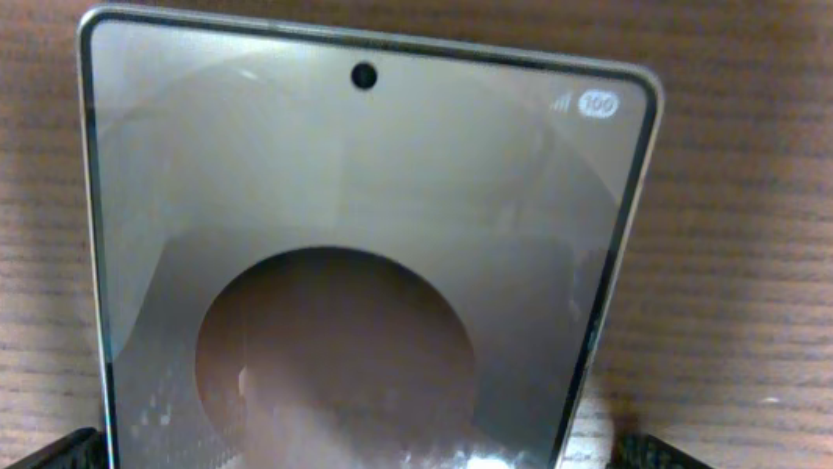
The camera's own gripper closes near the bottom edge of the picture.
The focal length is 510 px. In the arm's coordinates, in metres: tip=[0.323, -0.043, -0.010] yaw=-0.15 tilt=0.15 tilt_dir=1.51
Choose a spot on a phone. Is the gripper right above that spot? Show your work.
Phone: at (364, 188)
Going straight down, the gripper lands at: (372, 461)
Error right in the image ~ -0.001 m
Error up in the image ~ 0.051 m
Image right, in the arm's axes = (cos(yaw), sin(yaw)) = (cos(-0.15), sin(-0.15)) = (0.989, -0.149)
Image up, in the arm's axes = (-sin(yaw), cos(yaw)) = (0.149, 0.989)
Move = error right * image right + error up * image up = -0.001 * (0.989, -0.149) + 0.051 * (0.149, 0.989) = (0.007, 0.051) m
Goal = tip + move = (0.323, -0.043) + (0.007, 0.051) = (0.330, 0.008) m
Distance to move = sqrt(0.007**2 + 0.051**2) = 0.051 m
Lined up (within 0.02 m)? 0.051 >= 0.02, so no
